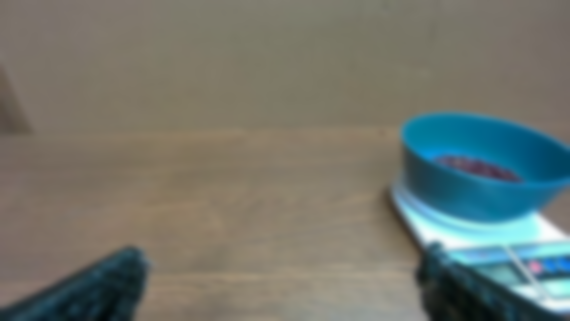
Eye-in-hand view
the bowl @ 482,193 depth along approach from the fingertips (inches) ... 6
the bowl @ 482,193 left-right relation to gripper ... right
